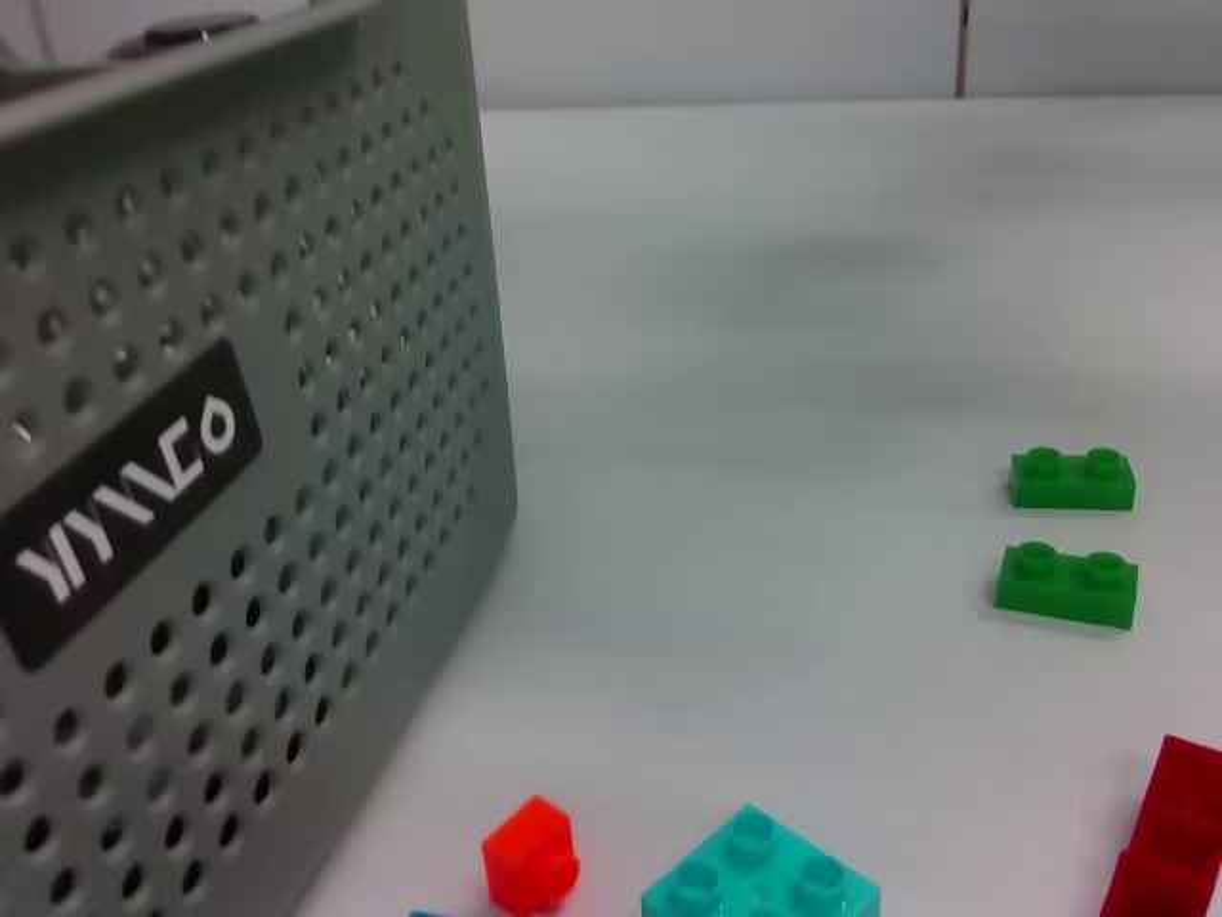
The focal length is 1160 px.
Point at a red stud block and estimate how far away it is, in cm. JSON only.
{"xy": [529, 853], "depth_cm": 22.0}
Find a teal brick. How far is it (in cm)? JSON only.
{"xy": [760, 883], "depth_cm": 21.6}
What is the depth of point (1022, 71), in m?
0.746
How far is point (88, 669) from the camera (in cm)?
16.3
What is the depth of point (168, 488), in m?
0.175
